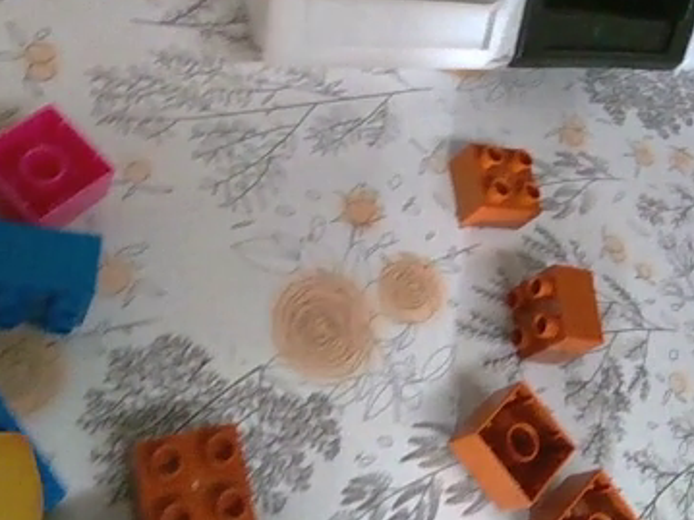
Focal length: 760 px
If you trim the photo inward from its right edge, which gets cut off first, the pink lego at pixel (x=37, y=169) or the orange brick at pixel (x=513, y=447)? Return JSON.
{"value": "the orange brick"}
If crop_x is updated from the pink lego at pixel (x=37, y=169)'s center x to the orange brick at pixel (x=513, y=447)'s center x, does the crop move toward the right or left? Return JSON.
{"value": "right"}
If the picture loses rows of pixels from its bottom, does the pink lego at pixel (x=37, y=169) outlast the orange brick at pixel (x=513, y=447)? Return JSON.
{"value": "yes"}
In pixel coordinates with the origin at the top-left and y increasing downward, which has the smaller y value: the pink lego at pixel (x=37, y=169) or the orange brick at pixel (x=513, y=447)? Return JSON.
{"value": "the pink lego"}
